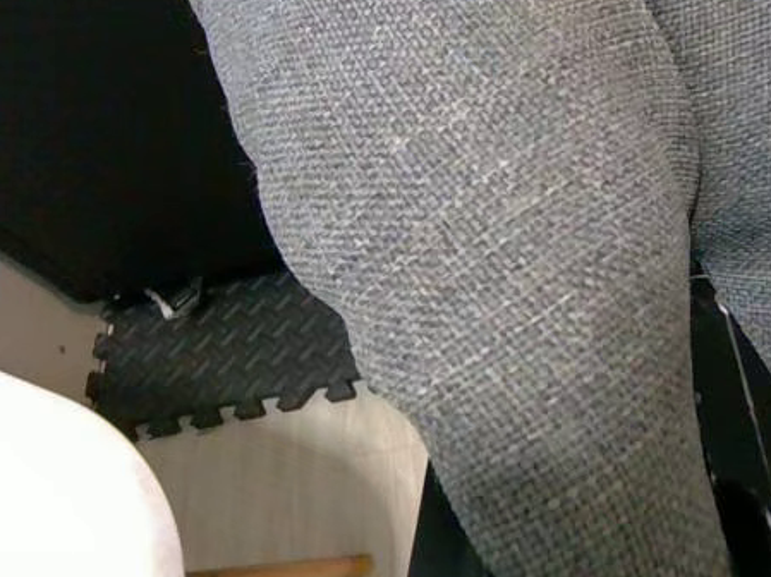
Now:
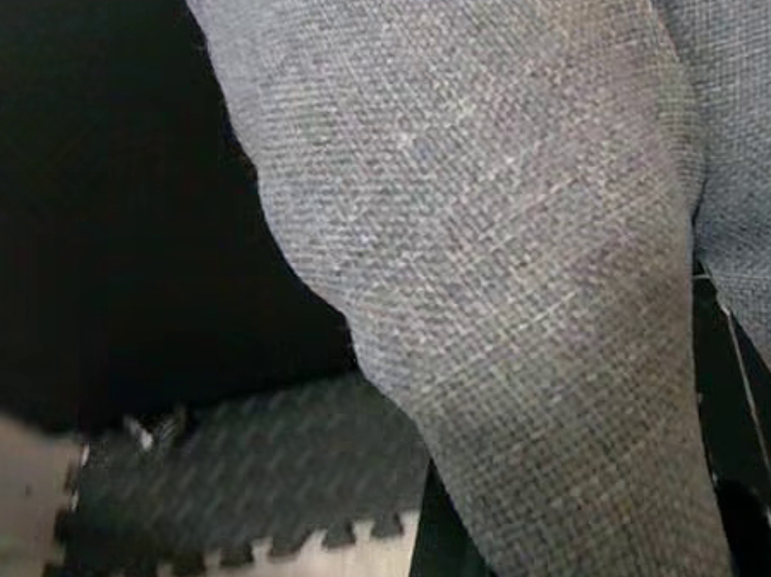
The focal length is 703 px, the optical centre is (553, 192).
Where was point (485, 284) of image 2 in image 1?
moved
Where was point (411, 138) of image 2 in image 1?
moved
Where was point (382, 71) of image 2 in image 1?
moved
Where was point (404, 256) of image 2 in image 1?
moved
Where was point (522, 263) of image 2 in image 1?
moved
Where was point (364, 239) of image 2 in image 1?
moved
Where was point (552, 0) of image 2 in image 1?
moved
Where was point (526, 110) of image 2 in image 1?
moved
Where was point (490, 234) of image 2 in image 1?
moved
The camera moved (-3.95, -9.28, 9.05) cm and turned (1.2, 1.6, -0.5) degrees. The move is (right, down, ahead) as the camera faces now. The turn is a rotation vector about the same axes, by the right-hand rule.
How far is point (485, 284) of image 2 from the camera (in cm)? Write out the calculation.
In image 1: it moved, so can't triangulate
Depth by eye ≈ 5.7 cm
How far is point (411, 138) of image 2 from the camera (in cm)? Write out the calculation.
In image 1: it moved, so can't triangulate
Depth by eye ≈ 6.2 cm
